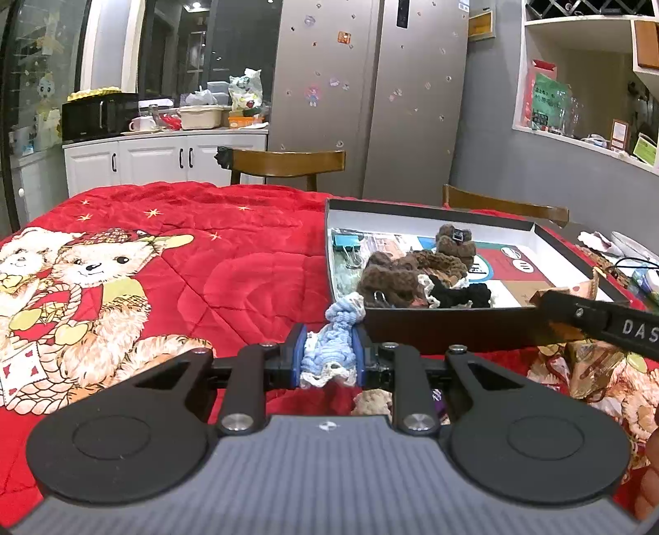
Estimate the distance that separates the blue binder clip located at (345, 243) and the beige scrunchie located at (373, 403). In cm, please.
Going straight from the blue binder clip located at (345, 243) to the beige scrunchie located at (373, 403) covers 20.2 cm.

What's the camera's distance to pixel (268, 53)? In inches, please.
Pixel (268, 53) is at a depth of 67.6 in.

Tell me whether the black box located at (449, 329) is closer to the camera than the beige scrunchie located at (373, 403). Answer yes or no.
no

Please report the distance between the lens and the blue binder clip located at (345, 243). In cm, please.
The blue binder clip located at (345, 243) is at a depth of 32.2 cm.

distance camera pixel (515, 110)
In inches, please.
Pixel (515, 110) has a depth from the camera of 41.5 in.

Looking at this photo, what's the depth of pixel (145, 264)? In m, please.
Pixel (145, 264) lies at roughly 0.274 m from the camera.

